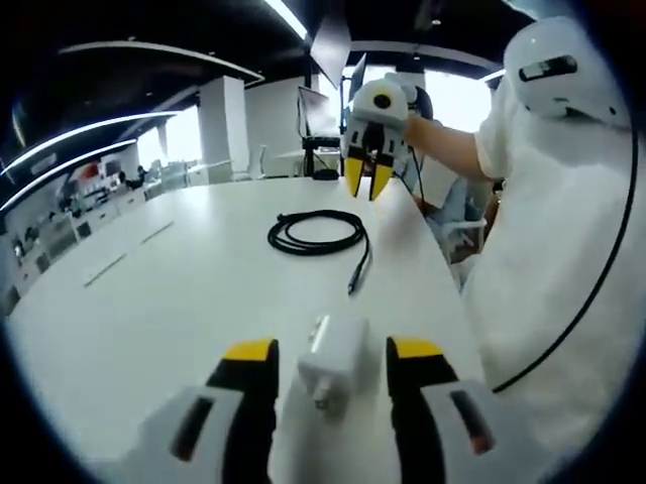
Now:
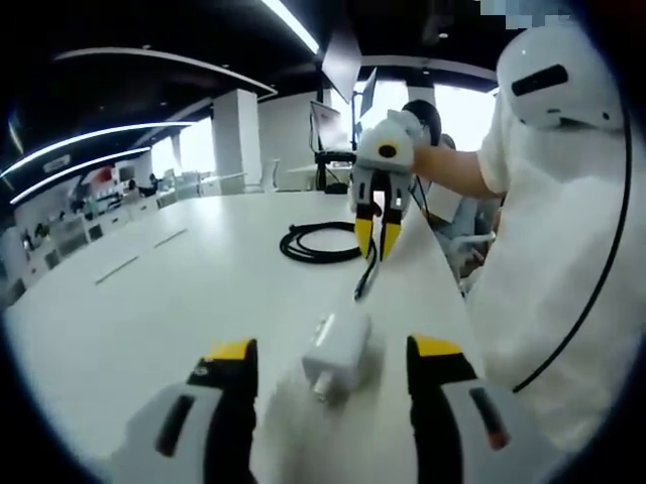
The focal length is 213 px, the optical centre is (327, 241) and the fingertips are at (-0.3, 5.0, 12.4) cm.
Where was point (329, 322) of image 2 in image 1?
[324, 324]
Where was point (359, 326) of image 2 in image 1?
[356, 327]
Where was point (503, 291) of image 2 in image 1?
[503, 280]
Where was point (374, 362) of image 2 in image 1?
[373, 362]
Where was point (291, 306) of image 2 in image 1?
[282, 303]
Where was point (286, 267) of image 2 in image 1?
[275, 261]
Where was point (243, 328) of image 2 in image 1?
[236, 329]
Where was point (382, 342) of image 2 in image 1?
[378, 341]
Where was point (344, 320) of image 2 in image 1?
[339, 319]
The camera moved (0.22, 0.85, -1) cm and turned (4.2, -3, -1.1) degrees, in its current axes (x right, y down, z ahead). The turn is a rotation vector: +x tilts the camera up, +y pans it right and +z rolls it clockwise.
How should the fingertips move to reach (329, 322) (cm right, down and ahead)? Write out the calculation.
Same point in image 1: (324, 324)
Lens distortion: small
With the camera's turn undone = (324, 324) rotated by (-4.2, 3, 1.1) degrees = (333, 343)
Shift in y = 343 - 322 = 21 px
Pixels from centre = 343 - 241 = 102 px
Depth = (focal length * move down - pixels from centre * move ahead) / shift = (213 * 0.85 - 102 * (-1)) / 21 = (181.05 - (-102)) / 21 = 283.05 / 21 = 13.5 cm
Right of the camera: about 0.1 cm
Down from the camera: about 5.4 cm
From the fingertips = (right, down, depth) - fingertips = (0.1, 5.4, 13.5) - (-0.3, 5.0, 12.4) = (0.4, 0.4, 1.1) cm
Between the fingers? maybe
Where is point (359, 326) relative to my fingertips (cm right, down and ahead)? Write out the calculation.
Same point in image 1: (356, 327)
Lens distortion: small
With the camera's turn undone = (356, 327) rotated by (-4.2, 3, 1.1) degrees = (367, 347)
Shift in y = 347 - 326 = 21 px
Pixels from centre = 347 - 241 = 106 px
Depth = (focal length * move down - pixels from centre * move ahead) / shift = (213 * 0.85 - 106 * (-1)) / 21 = (181.05 - (-106)) / 21 = 287.05 / 21 = 13.7 cm
Right of the camera: about 2.2 cm
Down from the camera: about 5.8 cm
From the fingertips = (right, down, depth) - fingertips = (2.2, 5.8, 13.7) - (-0.3, 5.0, 12.4) = (2.5, 0.8, 1.3) cm
Between the fingers? maybe
